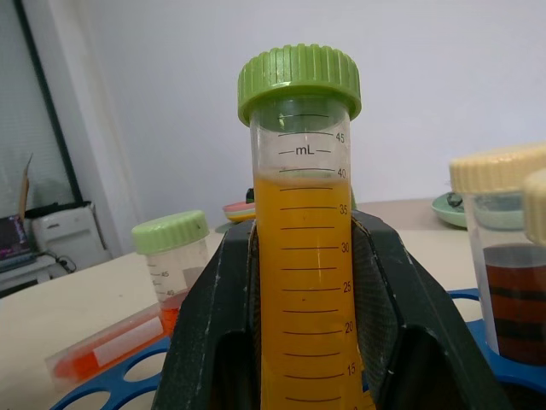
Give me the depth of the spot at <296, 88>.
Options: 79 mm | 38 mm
79 mm
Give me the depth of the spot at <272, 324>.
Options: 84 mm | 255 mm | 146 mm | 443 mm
84 mm
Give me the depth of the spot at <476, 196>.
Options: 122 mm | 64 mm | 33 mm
122 mm
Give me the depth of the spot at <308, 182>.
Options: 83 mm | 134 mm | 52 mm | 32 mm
83 mm
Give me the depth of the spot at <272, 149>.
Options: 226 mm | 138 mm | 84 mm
84 mm
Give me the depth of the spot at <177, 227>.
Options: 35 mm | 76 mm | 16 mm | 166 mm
166 mm
